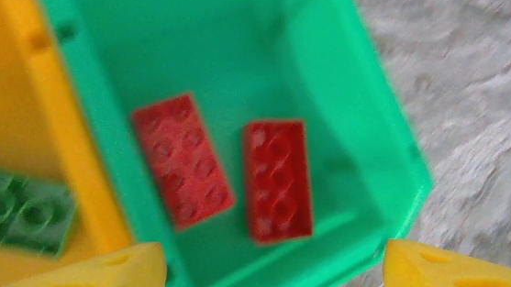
[request] Against the yellow bin seen at (x=6, y=71), is the green bin seen at (x=373, y=116) positioned right or left in this shot?
[reply] Right.
[request] Imagine someone sliding the green brick seen at (x=20, y=208) over to the green bin seen at (x=373, y=116). Right or left, in the image?
[reply] Right.
[request] Which way, up or down in the image, would the green bin seen at (x=373, y=116) have to slide to end up at the yellow bin seen at (x=6, y=71)?
[reply] Up.
